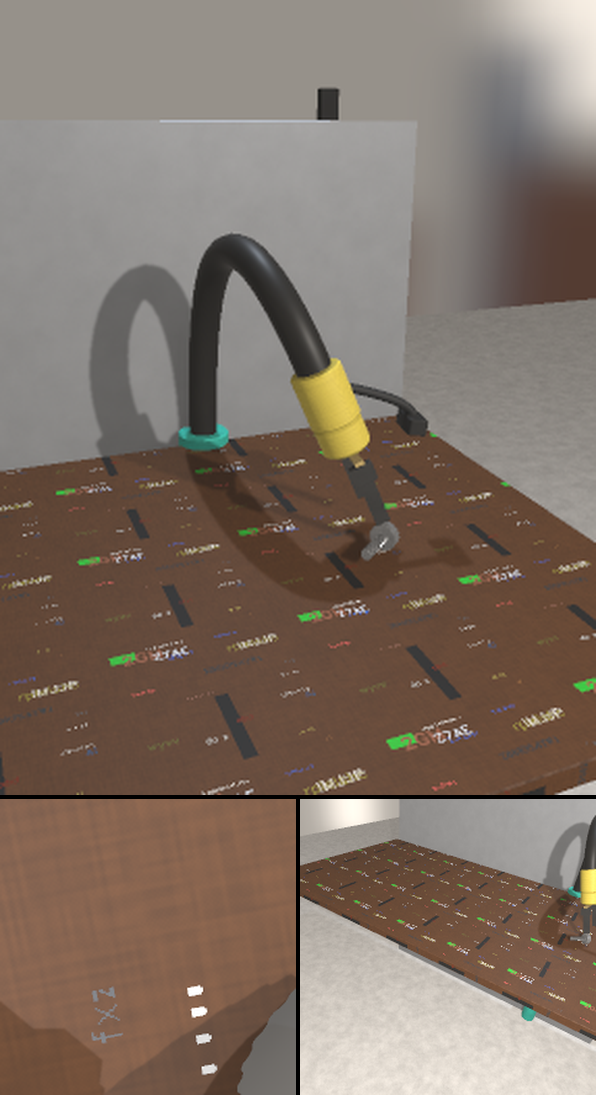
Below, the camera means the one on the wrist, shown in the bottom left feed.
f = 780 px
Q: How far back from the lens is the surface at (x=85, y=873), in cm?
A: 15.4 cm.
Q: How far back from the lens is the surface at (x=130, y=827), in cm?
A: 15.3 cm.
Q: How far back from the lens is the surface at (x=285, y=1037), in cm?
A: 14.9 cm.
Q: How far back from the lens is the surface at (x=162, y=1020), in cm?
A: 16.1 cm.
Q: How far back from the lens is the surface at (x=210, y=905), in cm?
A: 15.7 cm.
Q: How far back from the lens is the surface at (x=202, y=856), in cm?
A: 15.5 cm.
